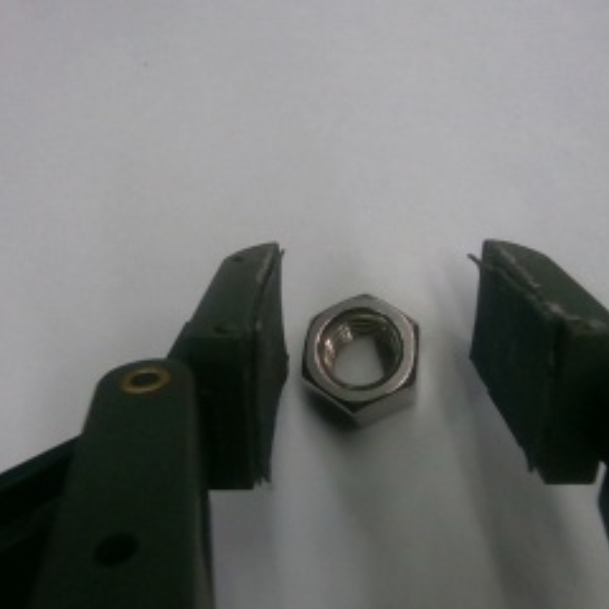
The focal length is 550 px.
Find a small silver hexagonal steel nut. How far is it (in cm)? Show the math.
Pixel: (364, 315)
Edges: (360, 298), (360, 425)
Span in pixels = 425 − 298 = 127 px
Actual span ≈ 2.3 cm
Depth = focal length × actual span ÷ span in pixels = 550 × 2.3 ÷ 127 = 10.0 cm
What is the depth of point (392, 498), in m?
0.100
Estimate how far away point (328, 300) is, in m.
0.118
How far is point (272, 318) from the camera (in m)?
0.090
